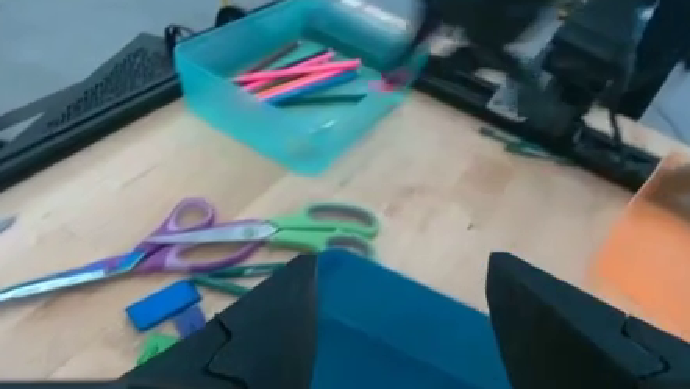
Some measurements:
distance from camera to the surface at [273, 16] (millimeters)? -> 615 millimeters.
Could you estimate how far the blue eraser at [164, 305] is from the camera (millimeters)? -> 361 millimeters.
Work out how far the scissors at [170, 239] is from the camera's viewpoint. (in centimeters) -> 40.6 centimeters.
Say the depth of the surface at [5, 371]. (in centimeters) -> 31.5 centimeters.
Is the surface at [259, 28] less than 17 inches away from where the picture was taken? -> Nope.
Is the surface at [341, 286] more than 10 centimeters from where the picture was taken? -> Yep.
